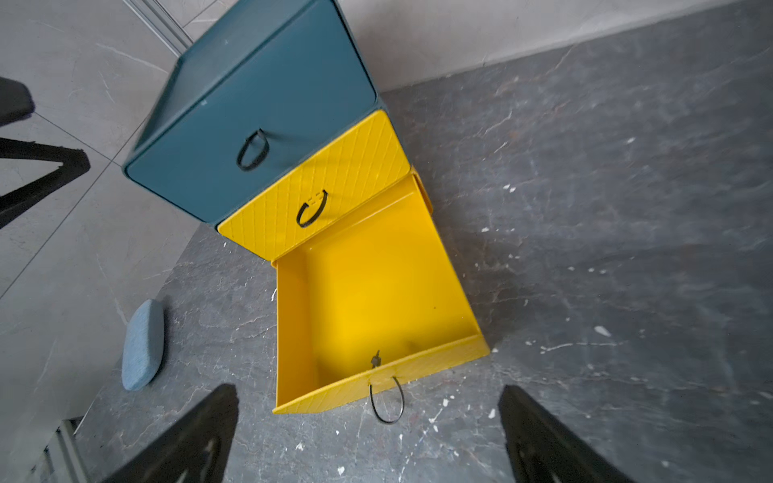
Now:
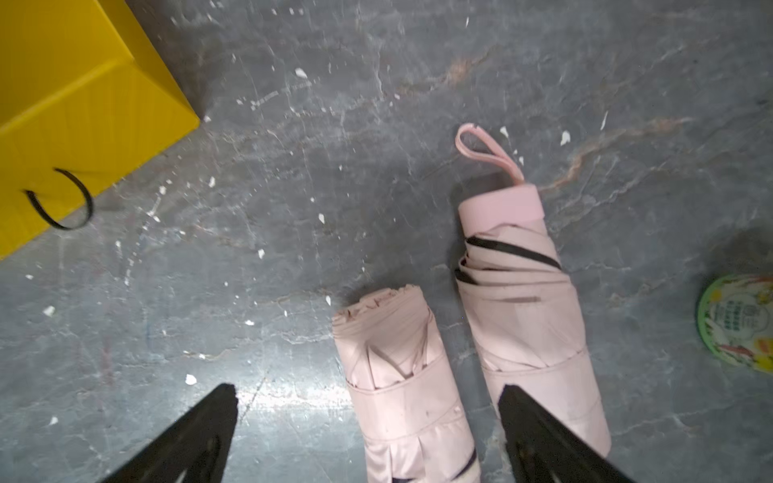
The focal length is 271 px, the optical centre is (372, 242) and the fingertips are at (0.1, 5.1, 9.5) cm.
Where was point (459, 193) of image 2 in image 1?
out of view
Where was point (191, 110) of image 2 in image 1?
[487, 345]
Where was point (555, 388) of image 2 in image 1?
out of view
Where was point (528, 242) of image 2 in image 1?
out of view
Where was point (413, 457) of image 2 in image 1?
out of view
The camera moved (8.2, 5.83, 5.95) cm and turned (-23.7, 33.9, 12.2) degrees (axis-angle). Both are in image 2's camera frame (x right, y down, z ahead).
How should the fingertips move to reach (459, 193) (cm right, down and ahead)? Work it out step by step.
In image 1: out of view, so can't triangulate
Depth by eye: about 20.7 cm
Right of the camera: about 6.7 cm
Down from the camera: about -3.5 cm
Offset = (right, down, depth) - fingertips = (6.7, -3.5, 20.7) - (0.1, 5.1, 9.5) = (6.6, -8.6, 11.2) cm
Between the fingers? no
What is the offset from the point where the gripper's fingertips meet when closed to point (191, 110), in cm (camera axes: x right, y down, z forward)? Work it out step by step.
In image 1: (487, 345)
Lens distortion: small
Without the rotation = (487, 345) rotated by (23.7, -33.9, -12.2) degrees = (323, 216)
Disparity in x = 323 - 191 = 132 px
Pixels from centre = 323 - 372 = -49 px
Depth = (focal length * move right - pixels from centre * move ahead) / disparity = (271 * 8.2 - (-49) * 5.95) / 132 = (2222.2 - (-291.55)) / 132 = 2513.75 / 132 = 19.0 cm
Right of the camera: about -12.6 cm
Down from the camera: about -8.6 cm
Offset = (right, down, depth) - fingertips = (-12.6, -8.6, 19.0) - (0.1, 5.1, 9.5) = (-12.7, -13.7, 9.5) cm
Between the fingers? no
